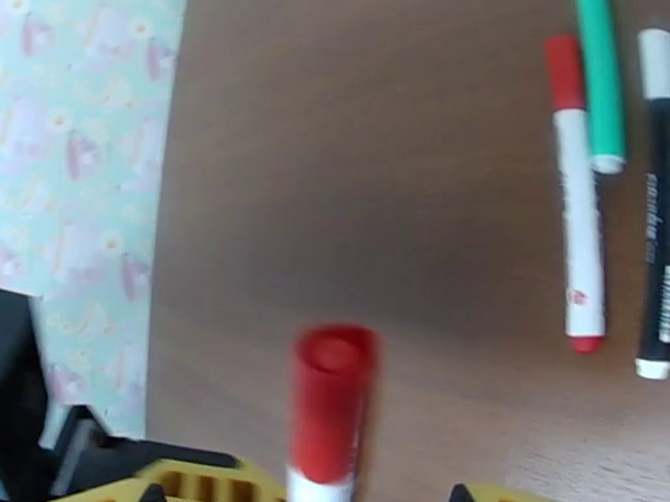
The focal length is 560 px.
<question>Tell me the sideways offset of the black pen at [657, 47] relative to the end effector.
A) right: 0.140 m
B) left: 0.140 m</question>
<answer>A) right: 0.140 m</answer>
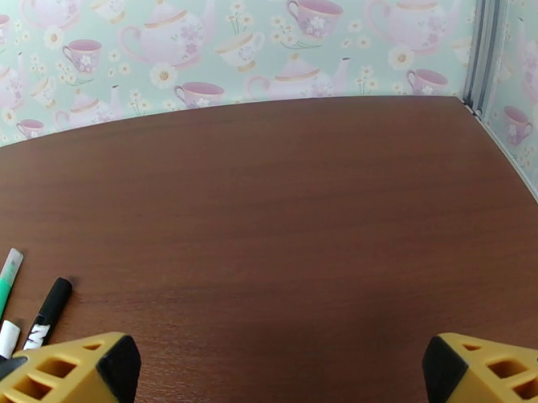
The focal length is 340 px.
<question>Tell me the sideways offset of the green pen relative to the end effector.
A) right: 0.255 m
B) left: 0.255 m</question>
<answer>B) left: 0.255 m</answer>
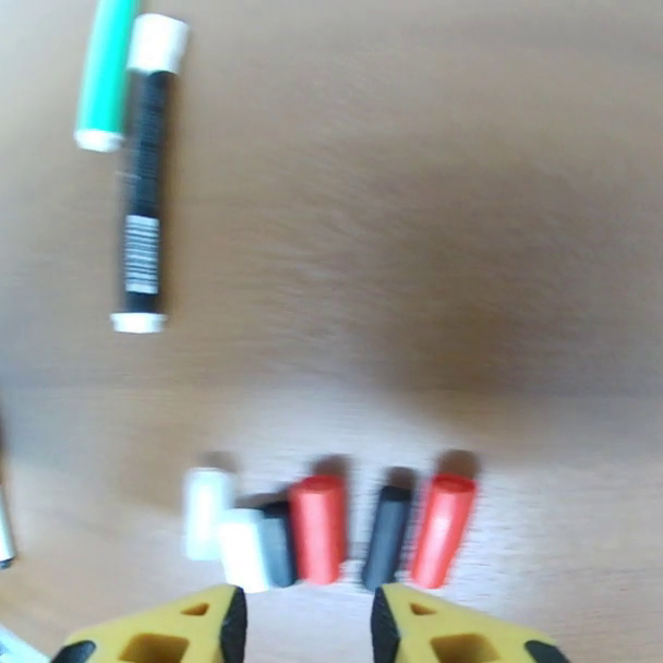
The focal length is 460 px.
<question>Tell me the sideways offset of the pen cap at [208, 486] relative to the end effector.
A) left: 0.048 m
B) right: 0.048 m</question>
<answer>A) left: 0.048 m</answer>
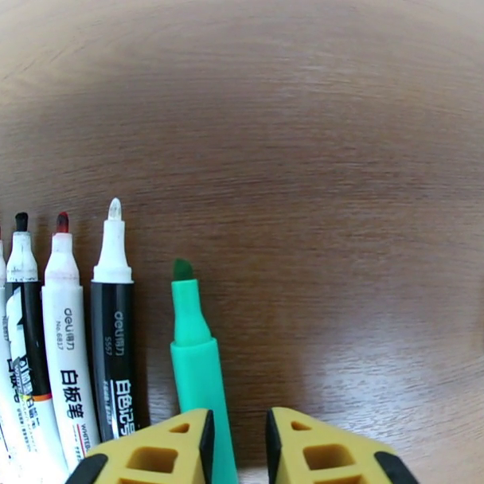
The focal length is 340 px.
<question>Tell me the sideways offset of the white pen at [24, 318] relative to the end effector.
A) right: 0.078 m
B) left: 0.078 m</question>
<answer>B) left: 0.078 m</answer>
